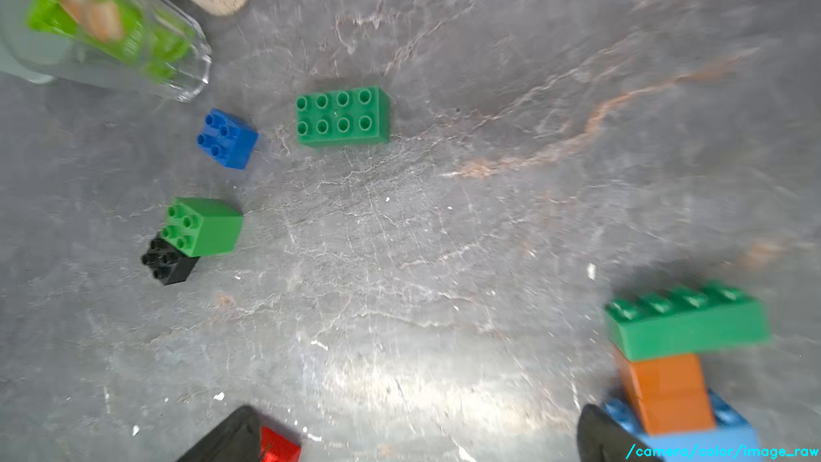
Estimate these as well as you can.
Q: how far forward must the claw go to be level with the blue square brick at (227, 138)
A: About 193 millimetres along the axis.
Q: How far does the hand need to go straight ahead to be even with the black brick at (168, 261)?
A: Roughly 166 millimetres.
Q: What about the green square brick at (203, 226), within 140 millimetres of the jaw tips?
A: No.
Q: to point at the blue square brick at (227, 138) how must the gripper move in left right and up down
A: I'd say 151 millimetres to the left and 39 millimetres up.
